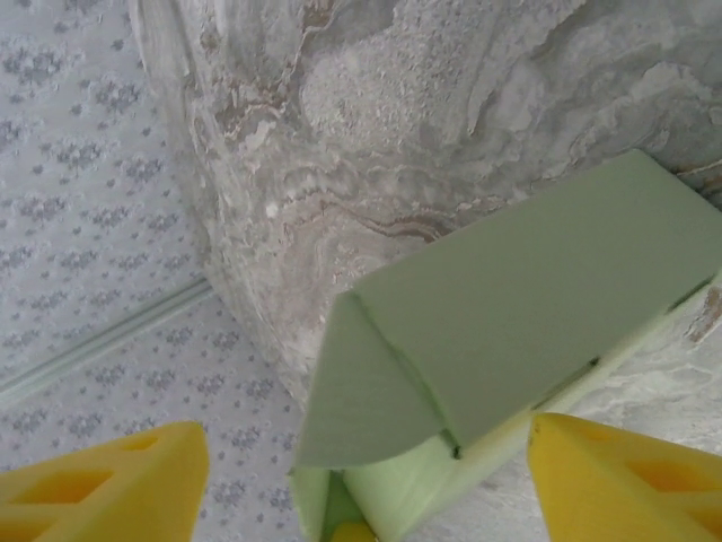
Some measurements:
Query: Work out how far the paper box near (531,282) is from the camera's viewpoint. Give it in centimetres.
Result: 9.7 cm
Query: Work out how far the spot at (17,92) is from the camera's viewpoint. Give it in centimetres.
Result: 43.8 cm
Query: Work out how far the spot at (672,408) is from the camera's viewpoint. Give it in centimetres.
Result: 16.4 cm
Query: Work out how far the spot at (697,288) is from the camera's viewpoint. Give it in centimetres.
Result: 10.8 cm
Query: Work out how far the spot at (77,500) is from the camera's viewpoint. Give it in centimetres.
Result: 7.3 cm
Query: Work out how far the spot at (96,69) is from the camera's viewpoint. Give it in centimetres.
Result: 47.0 cm
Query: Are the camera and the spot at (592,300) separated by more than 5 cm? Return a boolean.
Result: true
